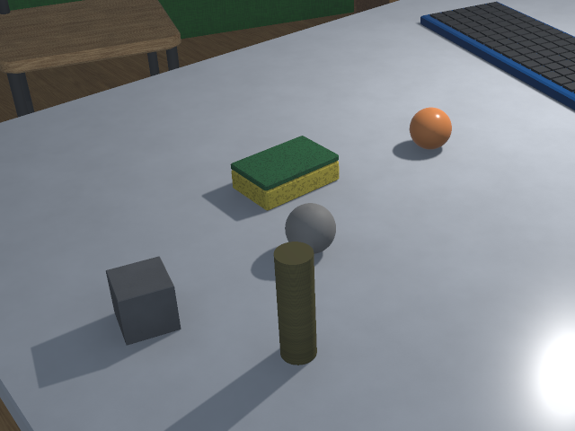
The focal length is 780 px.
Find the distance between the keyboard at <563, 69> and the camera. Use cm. 92.2 cm.
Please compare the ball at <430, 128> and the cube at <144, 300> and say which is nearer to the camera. The cube.
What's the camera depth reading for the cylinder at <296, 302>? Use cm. 51.7 cm.
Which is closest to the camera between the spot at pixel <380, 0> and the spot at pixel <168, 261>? The spot at pixel <168, 261>.
